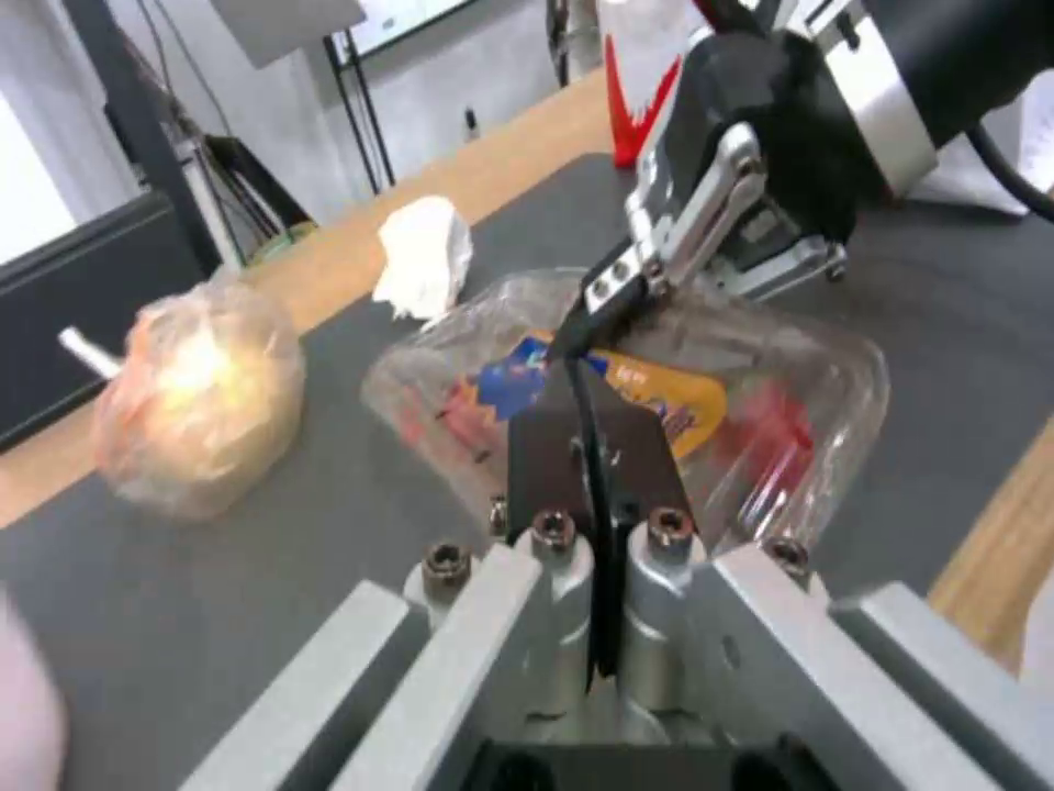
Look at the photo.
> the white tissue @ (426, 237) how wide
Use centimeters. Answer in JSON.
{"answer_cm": 5.6}
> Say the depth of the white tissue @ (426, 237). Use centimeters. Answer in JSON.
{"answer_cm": 34.2}
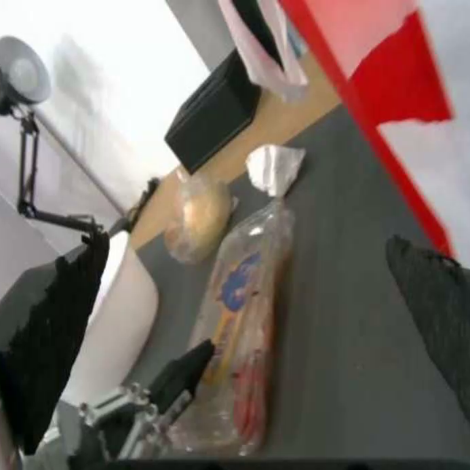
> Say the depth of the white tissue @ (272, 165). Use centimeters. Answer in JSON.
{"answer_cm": 41.8}
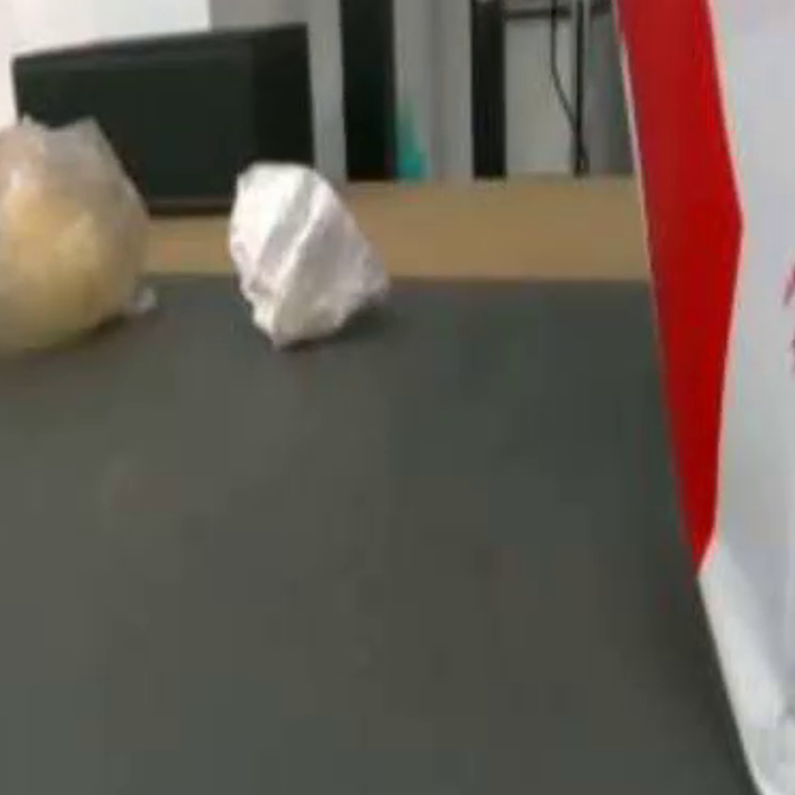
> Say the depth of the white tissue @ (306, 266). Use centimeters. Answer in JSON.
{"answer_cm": 45.8}
